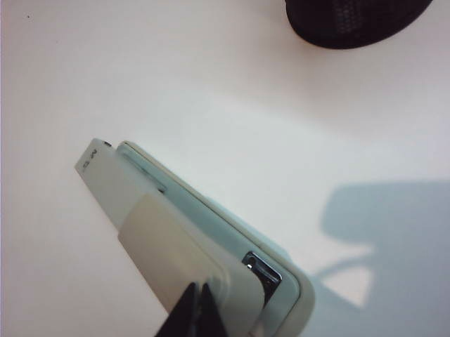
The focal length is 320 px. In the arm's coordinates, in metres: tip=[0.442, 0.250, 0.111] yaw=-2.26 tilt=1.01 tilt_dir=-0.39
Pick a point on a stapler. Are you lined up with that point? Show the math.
Stapler: pixel (181, 240)
Going straight down, the gripper lands at: (217, 292)
Gap right in the picture ≈ -0.017 m
Gap up in the picture ≈ 0.019 m
Picture right, in the arm's axes = (cos(yaw), sin(yaw)) = (cos(-2.26), sin(-2.26)) = (-0.636, -0.772)
Picture up, in the arm's axes = (-sin(yaw), cos(yaw)) = (0.772, -0.636)
Move = gap right · picture right + gap up · picture up = -0.017 · (-0.636, -0.772) + 0.019 · (0.772, -0.636) = (0.025, 0.001) m
Goal = tip + move = (0.442, 0.250) + (0.025, 0.001) = (0.467, 0.251) m
Distance to move = √(0.025² + 0.001²) = 0.025 m
Lined up (within 0.02 m)? 0.025 ≥ 0.02, so no
